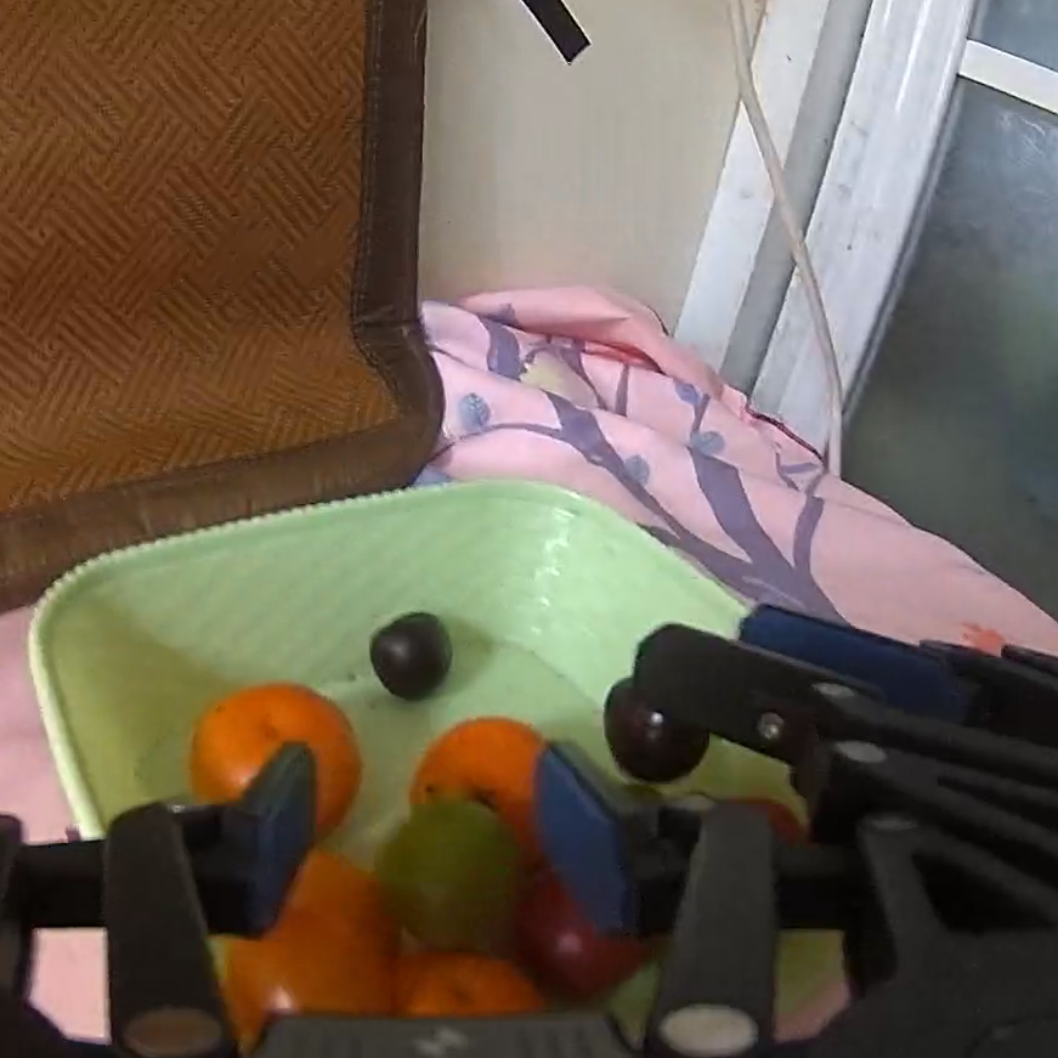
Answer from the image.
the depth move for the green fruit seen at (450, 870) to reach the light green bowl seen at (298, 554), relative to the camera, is farther
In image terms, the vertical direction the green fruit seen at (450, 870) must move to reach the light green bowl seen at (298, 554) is up.
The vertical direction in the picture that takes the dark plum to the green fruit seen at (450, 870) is down.
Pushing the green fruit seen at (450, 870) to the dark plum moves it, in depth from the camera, farther
